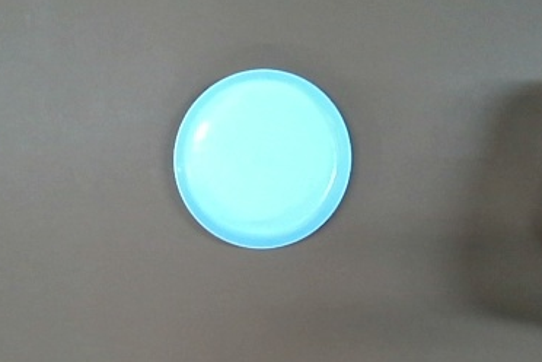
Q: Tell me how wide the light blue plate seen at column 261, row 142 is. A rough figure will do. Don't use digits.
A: nineteen centimetres
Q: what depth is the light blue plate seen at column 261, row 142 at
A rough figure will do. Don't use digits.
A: sixty centimetres
